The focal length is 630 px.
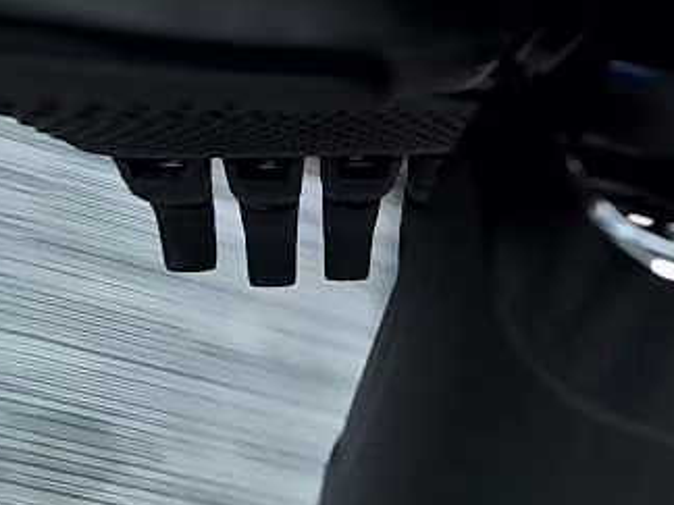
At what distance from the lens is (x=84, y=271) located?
534 mm

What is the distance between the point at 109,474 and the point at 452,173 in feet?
1.712

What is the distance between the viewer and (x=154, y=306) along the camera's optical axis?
1.794ft

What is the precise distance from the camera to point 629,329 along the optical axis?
0.056 metres

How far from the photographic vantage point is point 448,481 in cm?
7.3

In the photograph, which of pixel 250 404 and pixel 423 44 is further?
pixel 250 404

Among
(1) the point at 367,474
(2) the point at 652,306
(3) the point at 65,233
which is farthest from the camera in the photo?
(3) the point at 65,233

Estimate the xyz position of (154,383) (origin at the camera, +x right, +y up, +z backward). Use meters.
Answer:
(-0.154, -0.110, -0.537)

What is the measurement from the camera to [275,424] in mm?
562

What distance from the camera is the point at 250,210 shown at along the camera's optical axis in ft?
0.476

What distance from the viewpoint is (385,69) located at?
0.061m

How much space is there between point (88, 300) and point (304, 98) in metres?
0.511

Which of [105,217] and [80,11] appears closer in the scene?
[80,11]

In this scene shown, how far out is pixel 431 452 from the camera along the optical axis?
73 millimetres

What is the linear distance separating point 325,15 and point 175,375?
521 millimetres

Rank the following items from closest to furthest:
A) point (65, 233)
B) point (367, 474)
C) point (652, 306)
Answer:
point (652, 306) → point (367, 474) → point (65, 233)

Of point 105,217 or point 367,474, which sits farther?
point 105,217

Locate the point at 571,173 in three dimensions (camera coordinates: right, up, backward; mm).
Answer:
(22, 7, -58)

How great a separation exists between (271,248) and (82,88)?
0.327ft

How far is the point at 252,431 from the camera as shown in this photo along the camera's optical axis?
55.5 centimetres

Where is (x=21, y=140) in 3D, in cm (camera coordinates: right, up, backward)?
(-27.1, 9.7, -53.5)

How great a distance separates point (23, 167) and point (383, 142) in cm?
52.7
